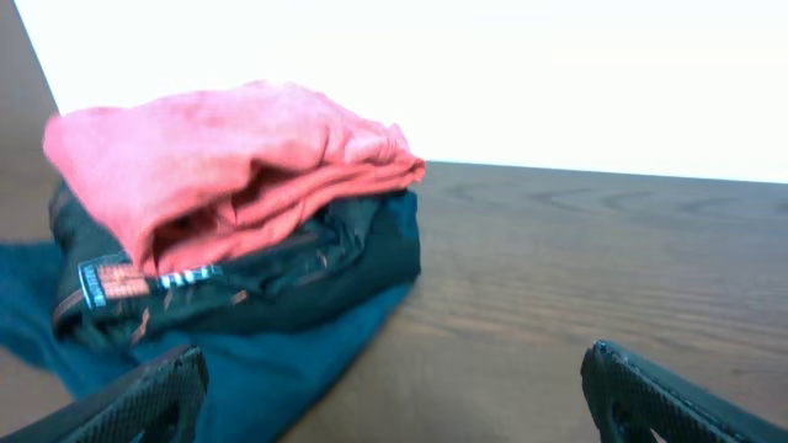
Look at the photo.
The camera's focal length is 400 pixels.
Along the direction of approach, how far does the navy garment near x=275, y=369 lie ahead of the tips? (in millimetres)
100 mm

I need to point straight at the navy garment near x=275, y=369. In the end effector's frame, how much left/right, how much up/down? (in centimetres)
7.0 cm to the left; 10.7 cm down

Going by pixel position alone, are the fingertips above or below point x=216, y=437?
above

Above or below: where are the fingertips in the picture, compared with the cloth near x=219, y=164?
below

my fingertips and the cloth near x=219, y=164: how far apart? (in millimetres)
168 mm

